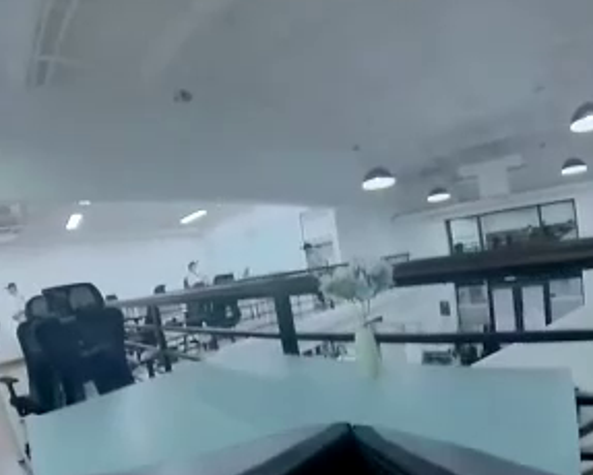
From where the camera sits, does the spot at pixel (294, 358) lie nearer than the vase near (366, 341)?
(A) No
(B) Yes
A
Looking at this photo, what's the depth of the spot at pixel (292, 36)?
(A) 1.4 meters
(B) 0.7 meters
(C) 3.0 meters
C
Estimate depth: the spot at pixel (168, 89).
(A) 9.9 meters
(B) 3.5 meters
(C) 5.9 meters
B
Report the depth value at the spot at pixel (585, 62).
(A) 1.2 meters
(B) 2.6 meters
B
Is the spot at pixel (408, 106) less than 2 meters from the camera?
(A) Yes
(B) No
B
